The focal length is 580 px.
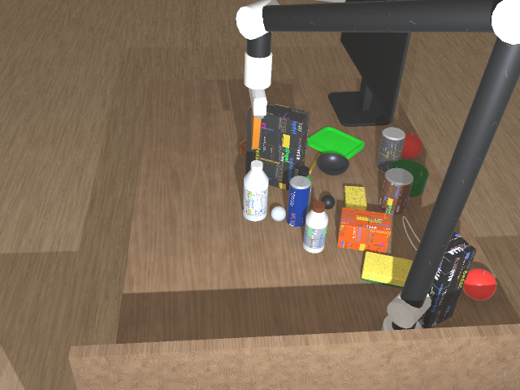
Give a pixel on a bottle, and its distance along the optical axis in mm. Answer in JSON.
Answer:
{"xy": [315, 228], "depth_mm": 1383}

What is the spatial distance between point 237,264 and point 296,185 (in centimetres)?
24.0

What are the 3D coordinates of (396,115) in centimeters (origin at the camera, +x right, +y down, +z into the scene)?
(46.5, -26.9, 197.2)

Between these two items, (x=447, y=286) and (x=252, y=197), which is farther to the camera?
(x=252, y=197)

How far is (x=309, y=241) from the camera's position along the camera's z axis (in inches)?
55.66

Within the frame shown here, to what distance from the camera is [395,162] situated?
1670 mm

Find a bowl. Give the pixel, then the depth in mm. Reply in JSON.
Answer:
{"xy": [332, 163], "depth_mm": 1726}

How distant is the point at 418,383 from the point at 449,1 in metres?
0.603

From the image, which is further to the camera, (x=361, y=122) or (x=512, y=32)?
(x=361, y=122)

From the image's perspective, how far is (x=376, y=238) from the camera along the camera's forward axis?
1.412 meters

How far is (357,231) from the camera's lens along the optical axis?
1.411m

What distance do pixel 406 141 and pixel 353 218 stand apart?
423 millimetres

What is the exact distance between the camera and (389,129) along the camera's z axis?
1.668 metres

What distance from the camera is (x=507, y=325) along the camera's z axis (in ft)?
2.999

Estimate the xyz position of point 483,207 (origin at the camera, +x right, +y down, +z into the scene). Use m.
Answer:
(1.044, 0.059, 2.716)

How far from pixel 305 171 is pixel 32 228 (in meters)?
1.497

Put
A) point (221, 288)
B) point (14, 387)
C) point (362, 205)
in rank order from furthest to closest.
1. point (14, 387)
2. point (362, 205)
3. point (221, 288)

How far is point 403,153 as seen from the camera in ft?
5.707

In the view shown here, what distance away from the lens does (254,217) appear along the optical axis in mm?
1510
